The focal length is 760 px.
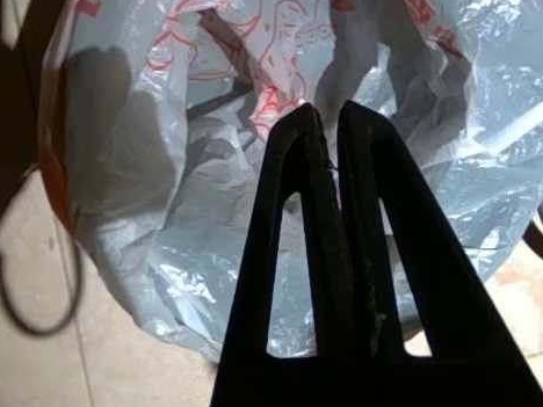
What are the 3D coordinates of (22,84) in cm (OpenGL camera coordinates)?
(-20.2, 9.6, -59.9)

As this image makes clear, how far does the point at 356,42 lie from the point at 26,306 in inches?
14.12

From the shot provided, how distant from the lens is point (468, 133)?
388 mm

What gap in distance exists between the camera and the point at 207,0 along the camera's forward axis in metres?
0.40

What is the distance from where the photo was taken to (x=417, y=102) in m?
0.42

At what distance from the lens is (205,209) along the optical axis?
15.10 inches

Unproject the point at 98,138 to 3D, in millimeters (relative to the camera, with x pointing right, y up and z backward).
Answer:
(-77, 29, -331)

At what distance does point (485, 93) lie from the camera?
384 mm

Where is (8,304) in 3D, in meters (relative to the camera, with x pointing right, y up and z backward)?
(-0.220, -0.083, -0.627)

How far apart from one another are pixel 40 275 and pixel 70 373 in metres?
0.09

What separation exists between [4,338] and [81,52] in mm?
378

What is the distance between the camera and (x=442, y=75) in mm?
396

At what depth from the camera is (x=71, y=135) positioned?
334 mm

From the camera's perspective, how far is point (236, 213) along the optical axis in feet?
1.28

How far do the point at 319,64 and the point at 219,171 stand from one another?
0.11m

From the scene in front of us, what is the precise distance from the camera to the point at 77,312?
63.9 cm
